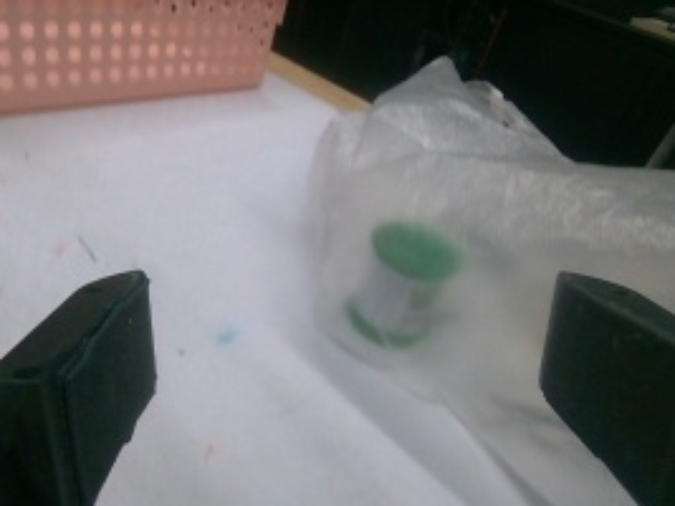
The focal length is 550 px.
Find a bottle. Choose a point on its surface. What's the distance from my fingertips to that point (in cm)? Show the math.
Where the fingertips would meet: at (348, 320), depth ≈ 11.2 cm
Bottle: at (403, 287), depth ≈ 22.8 cm
Ahead = object depth - fingertip depth = 22.8 - 11.2 = 11.6 cm
Right of the fingertips ≈ 3.2 cm
Down from the fingertips ≈ -0.7 cm
Distance = sqrt(ahead^2 + right^2 + down^2) = sqrt(11.6^2 + 3.2^2 + (-0.7)^2) = 12.1 cm
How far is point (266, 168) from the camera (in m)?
0.377
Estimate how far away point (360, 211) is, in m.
0.251
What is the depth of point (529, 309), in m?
0.210
